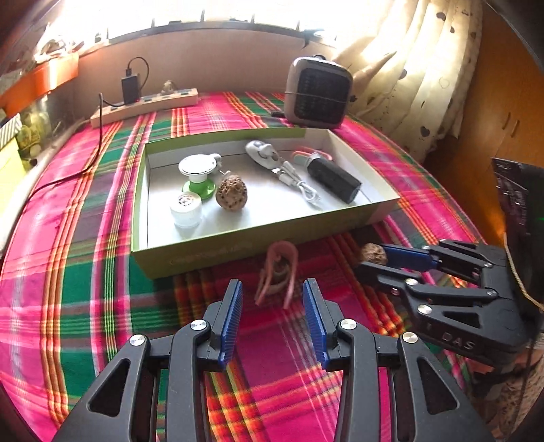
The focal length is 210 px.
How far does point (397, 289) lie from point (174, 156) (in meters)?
0.248

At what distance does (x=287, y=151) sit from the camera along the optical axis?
0.873 ft

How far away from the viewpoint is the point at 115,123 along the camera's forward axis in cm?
30.3

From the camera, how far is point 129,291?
123mm

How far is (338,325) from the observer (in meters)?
0.077

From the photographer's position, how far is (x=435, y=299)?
9.3cm

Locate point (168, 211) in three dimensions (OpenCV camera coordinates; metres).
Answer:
(-0.092, -0.017, 0.171)

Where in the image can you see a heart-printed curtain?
[424,68]

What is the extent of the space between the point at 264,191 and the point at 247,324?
0.427 ft

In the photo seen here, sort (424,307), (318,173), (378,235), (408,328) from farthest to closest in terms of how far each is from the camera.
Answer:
(318,173)
(378,235)
(408,328)
(424,307)

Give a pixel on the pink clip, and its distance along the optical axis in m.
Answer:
[277,272], 0.143 m

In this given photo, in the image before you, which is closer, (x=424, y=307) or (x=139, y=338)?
(x=139, y=338)

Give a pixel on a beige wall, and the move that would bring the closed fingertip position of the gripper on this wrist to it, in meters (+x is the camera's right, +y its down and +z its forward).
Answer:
(211, 57), offset (-0.164, -0.506, 0.276)

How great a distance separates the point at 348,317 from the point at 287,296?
5.0cm

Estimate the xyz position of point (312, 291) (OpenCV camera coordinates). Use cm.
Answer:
(2.1, 3.1, 10.3)

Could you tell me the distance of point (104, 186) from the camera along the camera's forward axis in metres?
0.183

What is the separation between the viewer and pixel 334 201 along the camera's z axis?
0.709 feet

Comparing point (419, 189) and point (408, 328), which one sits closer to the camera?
point (408, 328)

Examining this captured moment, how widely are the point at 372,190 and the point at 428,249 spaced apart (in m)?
0.104

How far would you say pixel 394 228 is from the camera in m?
0.210
